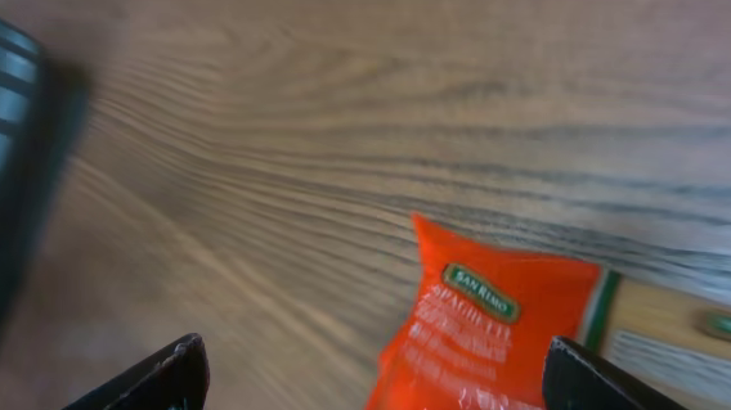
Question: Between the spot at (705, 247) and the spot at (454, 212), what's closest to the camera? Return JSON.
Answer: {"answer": "spot at (705, 247)"}

